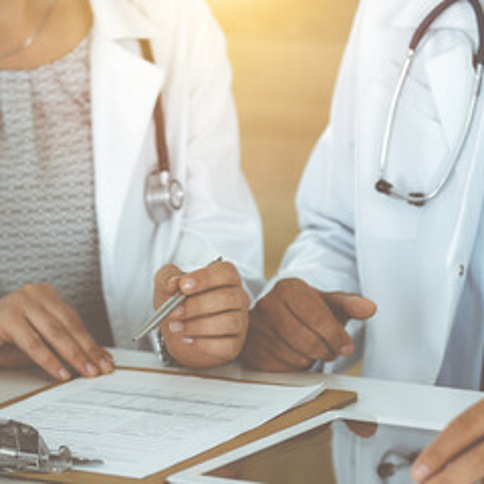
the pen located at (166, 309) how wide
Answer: 0.01 metres
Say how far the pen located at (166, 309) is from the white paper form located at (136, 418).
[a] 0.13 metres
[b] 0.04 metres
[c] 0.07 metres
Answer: a
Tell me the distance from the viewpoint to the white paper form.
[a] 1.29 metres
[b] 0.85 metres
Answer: a
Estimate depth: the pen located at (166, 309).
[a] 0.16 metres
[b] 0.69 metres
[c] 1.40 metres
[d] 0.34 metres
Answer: c
